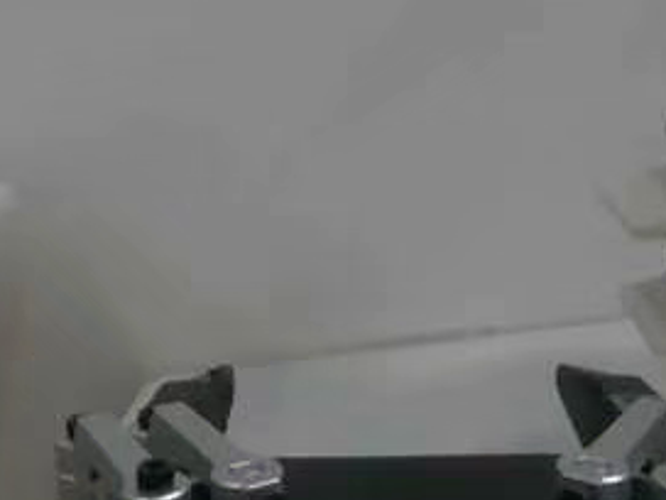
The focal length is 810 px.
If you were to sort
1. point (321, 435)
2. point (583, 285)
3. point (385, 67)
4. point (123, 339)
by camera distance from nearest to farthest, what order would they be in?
1. point (321, 435)
2. point (385, 67)
3. point (583, 285)
4. point (123, 339)

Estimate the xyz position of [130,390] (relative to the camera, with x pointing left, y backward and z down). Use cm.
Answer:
(19.5, -79.6, 13.5)

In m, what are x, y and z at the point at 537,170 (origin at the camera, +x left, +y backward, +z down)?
(-0.180, -0.698, -0.070)

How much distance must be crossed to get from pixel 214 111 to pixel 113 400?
11.96 inches

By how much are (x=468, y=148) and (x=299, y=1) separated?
19.2 cm

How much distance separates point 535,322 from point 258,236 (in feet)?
0.872

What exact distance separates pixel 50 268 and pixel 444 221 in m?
0.370

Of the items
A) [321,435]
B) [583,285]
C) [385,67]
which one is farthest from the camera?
[583,285]

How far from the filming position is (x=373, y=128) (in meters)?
0.699

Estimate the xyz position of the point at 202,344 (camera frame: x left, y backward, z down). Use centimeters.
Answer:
(12.3, -77.5, 8.8)

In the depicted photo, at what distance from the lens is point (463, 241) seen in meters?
0.724

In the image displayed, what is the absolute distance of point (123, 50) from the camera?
2.283 ft

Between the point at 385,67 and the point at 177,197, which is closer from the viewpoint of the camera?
the point at 385,67

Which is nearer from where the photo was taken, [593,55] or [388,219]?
[593,55]

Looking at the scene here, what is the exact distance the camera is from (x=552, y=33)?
0.661 m

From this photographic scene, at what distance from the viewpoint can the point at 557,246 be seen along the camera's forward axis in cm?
71.9

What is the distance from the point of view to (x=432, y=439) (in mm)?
589

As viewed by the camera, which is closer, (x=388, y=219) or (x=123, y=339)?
(x=388, y=219)

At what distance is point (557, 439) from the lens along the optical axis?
56.2 centimetres

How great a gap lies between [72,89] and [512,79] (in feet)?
1.268

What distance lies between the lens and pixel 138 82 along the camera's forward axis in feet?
2.307

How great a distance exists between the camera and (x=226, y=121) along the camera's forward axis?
70.8cm

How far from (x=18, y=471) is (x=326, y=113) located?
48.0cm
